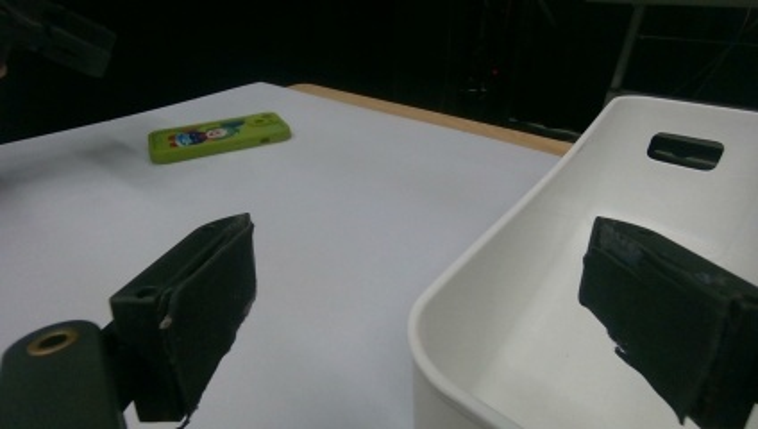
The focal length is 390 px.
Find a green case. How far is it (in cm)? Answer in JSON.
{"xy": [195, 140], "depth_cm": 42.9}
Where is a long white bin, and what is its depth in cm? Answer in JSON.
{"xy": [519, 367], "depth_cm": 19.4}
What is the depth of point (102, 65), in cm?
32.5
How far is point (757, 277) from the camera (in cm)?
21.6
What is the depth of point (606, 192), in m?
0.296
